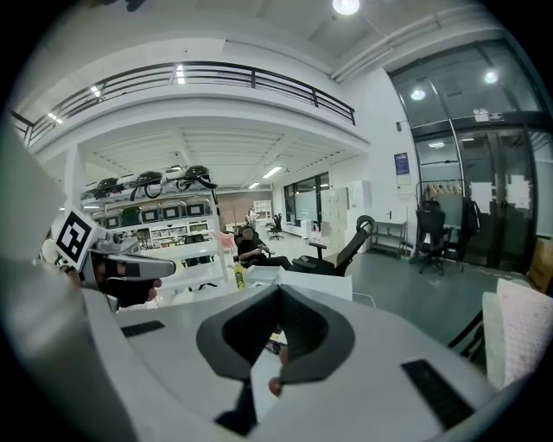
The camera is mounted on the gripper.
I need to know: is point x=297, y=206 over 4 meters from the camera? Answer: yes
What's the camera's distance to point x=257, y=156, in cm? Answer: ~326.1 centimeters
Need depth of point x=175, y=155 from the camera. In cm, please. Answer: ~227.1 centimeters
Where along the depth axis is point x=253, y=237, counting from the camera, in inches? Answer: ~93.4 inches
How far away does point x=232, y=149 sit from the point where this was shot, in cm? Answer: ~267.7 centimeters
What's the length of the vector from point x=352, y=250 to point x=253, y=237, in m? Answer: ~1.747 meters
